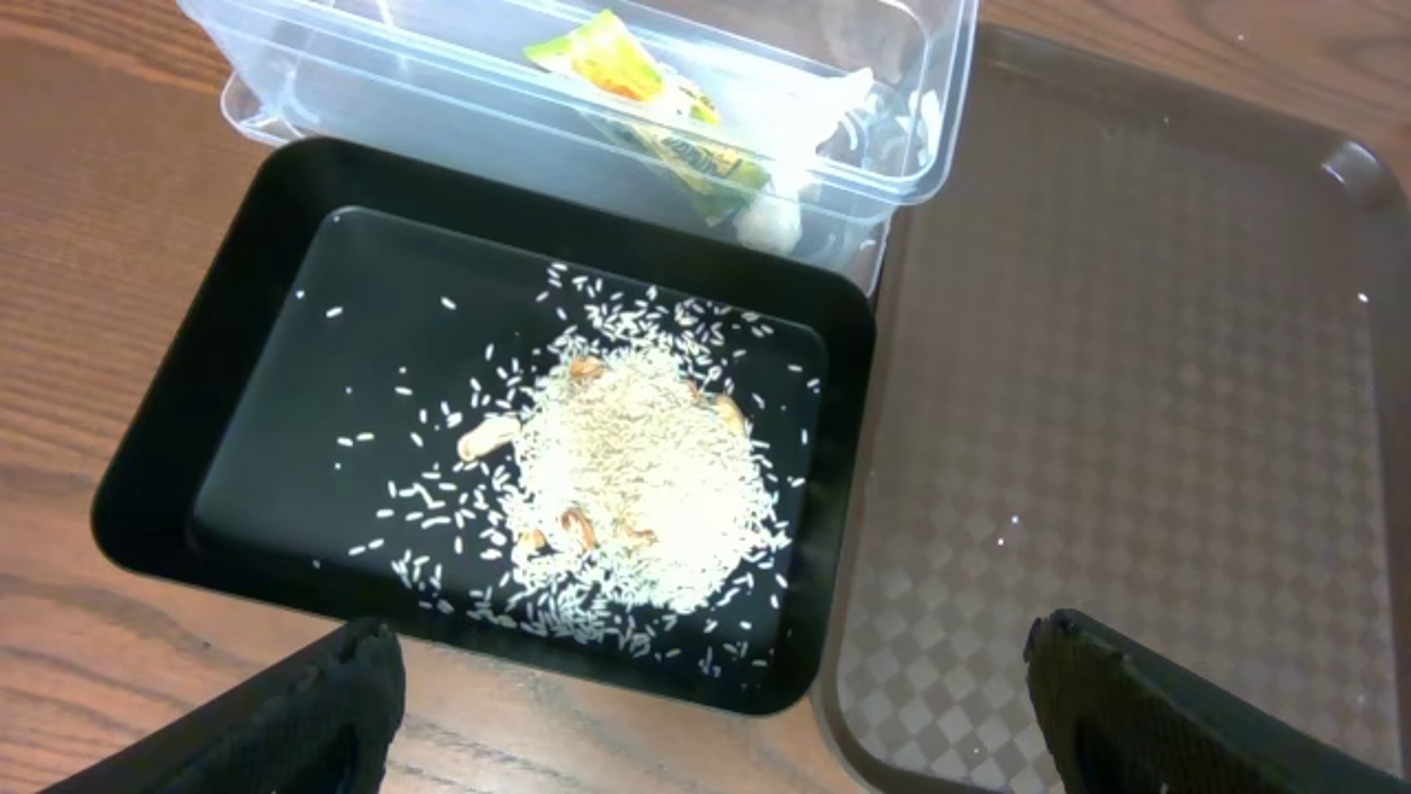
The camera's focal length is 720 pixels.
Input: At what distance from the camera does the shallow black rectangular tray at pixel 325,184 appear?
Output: 32.2 cm.
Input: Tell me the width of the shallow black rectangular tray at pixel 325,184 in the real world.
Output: 19.2 cm.
